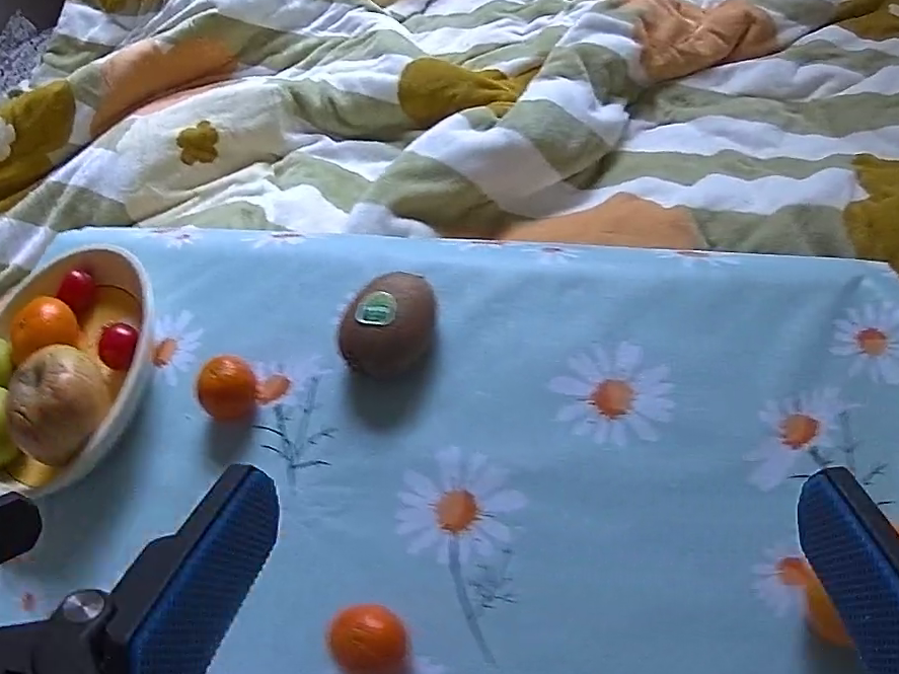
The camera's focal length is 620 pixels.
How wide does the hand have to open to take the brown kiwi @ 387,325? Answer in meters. 0.052 m
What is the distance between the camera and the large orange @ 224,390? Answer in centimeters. 31.0 cm
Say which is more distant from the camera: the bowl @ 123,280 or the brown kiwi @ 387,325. the bowl
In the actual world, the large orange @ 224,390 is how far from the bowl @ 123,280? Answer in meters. 0.160 m
